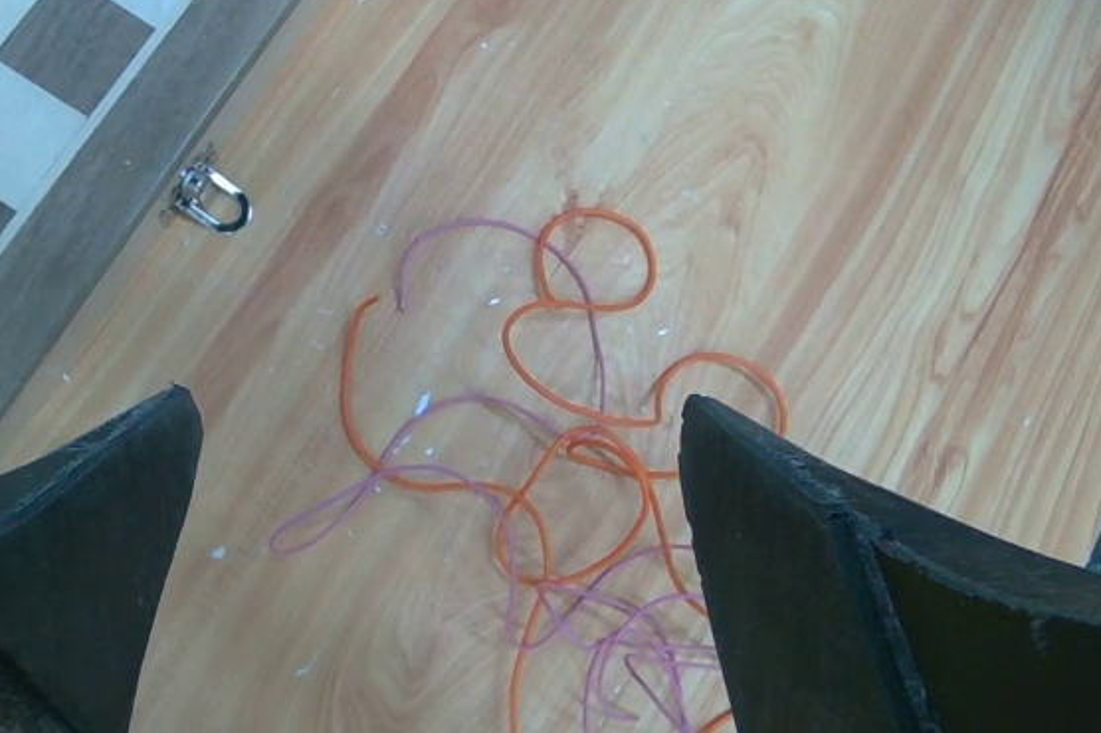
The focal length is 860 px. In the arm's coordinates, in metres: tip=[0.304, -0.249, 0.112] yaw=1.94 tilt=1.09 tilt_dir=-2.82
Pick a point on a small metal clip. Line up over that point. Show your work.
Small metal clip: pixel (197, 177)
Where the gripper would land: (400, 441)
Gap right in the image ≈ -0.060 m
Gap up in the image ≈ 0.070 m
Image right, in the arm's axes = (cos(yaw), sin(yaw)) = (cos(1.94), sin(1.94)) = (-0.361, 0.933)
Image up, in the arm's axes = (-sin(yaw), cos(yaw)) = (-0.933, -0.361)
Move = gap right · image right + gap up · image up = -0.060 · (-0.361, 0.933) + 0.070 · (-0.933, -0.361) = (-0.044, -0.081) m
Goal = tip + move = (0.304, -0.249) + (-0.044, -0.081) = (0.260, -0.330) m
Length of the move = √((-0.044)² + (-0.081)²) = 0.092 m
Lined up to begin with (within 0.02 m)? 0.092 ≥ 0.02, so no
